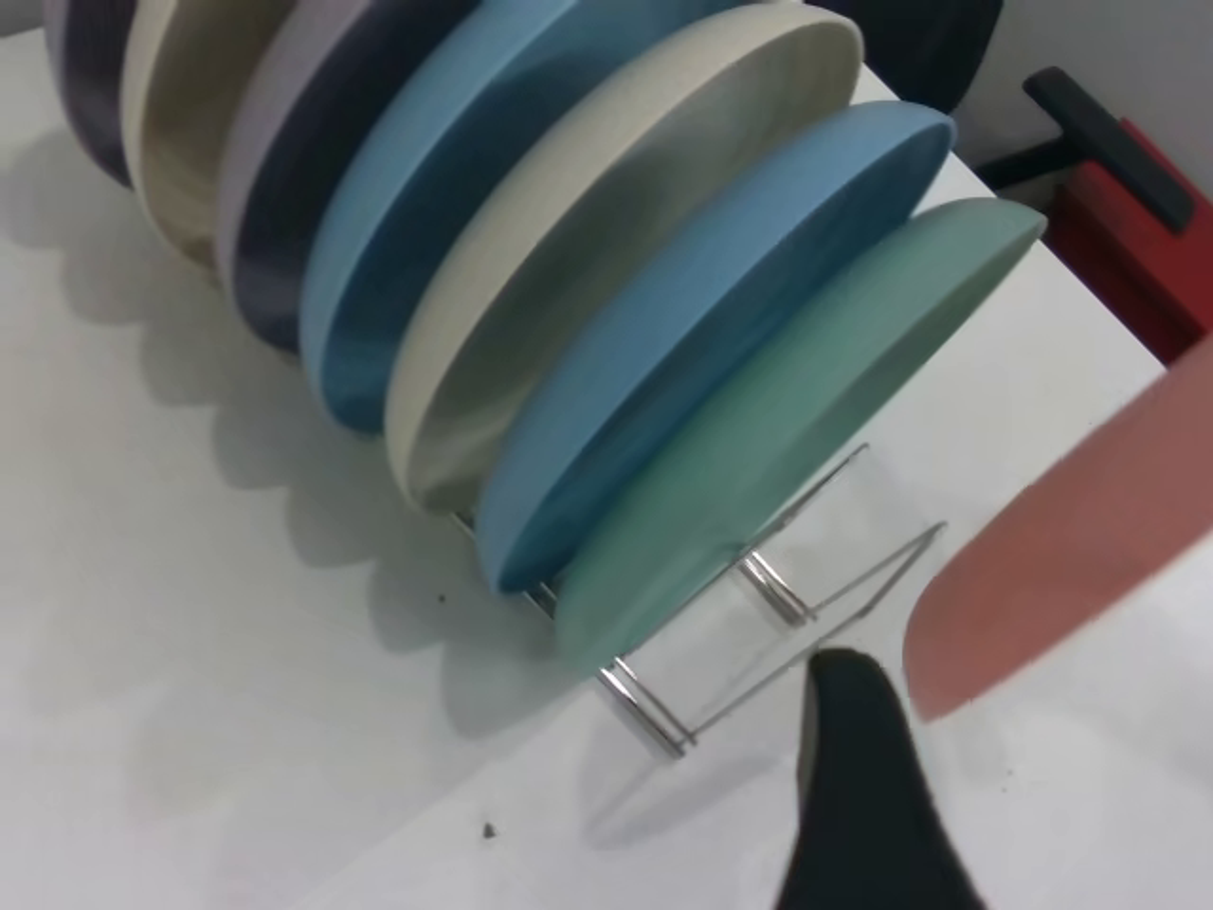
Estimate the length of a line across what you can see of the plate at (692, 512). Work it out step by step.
Real span: about 17.0 cm
Opposite edges: (559, 649), (992, 199)
Span in pixels = sqrt((992 - 559)^2 + (649 - 199)^2) = 624 px
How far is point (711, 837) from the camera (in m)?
0.40
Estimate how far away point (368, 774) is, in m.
0.36
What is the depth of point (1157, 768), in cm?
51.7
